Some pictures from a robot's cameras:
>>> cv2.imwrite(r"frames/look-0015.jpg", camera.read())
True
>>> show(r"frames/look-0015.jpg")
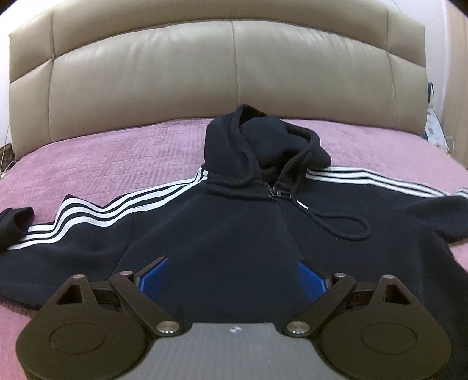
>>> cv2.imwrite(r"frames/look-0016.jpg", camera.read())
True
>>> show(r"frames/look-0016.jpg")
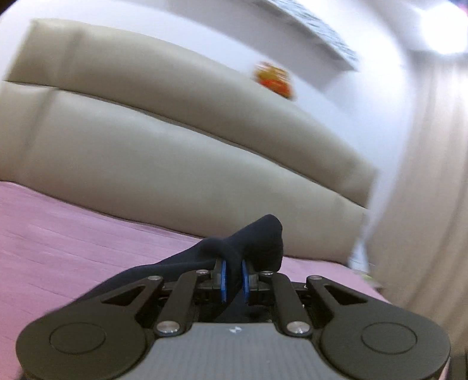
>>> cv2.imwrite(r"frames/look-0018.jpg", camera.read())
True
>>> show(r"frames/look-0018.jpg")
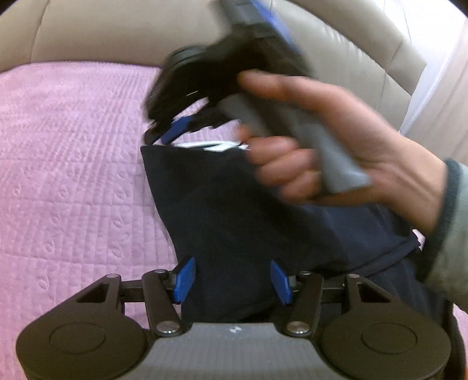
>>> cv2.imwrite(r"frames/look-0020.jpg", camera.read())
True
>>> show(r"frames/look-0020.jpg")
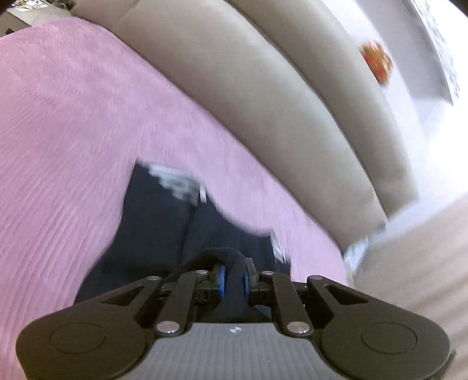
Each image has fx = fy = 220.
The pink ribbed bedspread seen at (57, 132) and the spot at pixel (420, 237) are 82.4 inches apart.
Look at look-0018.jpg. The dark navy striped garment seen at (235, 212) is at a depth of 7.8 inches.
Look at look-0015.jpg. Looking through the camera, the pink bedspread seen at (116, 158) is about 18.2 inches away.
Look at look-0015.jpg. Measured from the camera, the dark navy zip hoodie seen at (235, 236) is 9.7 inches away.
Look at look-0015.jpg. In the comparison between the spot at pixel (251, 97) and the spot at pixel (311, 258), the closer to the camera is the spot at pixel (311, 258).
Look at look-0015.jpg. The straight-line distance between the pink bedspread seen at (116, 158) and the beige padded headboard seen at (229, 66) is 16.0 inches.
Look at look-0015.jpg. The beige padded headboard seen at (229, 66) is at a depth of 23.0 inches.
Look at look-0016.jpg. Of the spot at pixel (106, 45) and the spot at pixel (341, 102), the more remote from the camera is the spot at pixel (341, 102).
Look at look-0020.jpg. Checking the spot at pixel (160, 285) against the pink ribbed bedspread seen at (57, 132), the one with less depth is the spot at pixel (160, 285).
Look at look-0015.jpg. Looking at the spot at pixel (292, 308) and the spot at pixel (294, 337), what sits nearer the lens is the spot at pixel (294, 337).
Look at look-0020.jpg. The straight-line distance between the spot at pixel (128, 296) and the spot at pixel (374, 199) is 50.0 inches.
